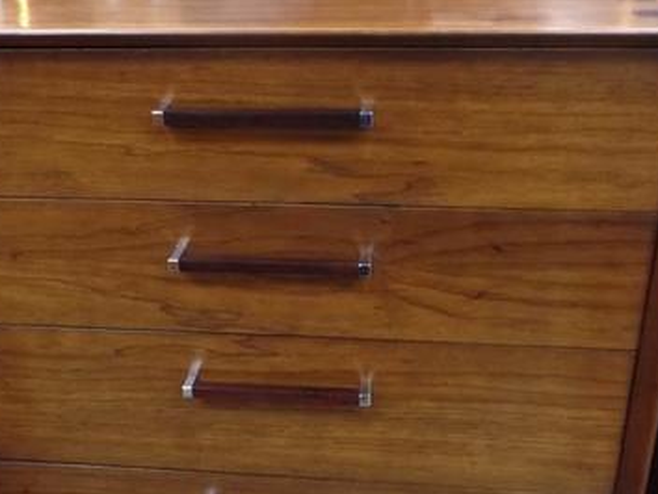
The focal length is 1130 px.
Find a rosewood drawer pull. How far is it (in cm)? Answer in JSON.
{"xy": [264, 119], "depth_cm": 134.2}
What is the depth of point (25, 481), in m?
1.70
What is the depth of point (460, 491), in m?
1.59
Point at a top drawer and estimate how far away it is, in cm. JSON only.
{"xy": [294, 127], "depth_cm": 134.4}
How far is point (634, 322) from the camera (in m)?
1.42
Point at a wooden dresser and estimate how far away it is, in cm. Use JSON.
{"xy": [302, 325], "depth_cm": 148.8}
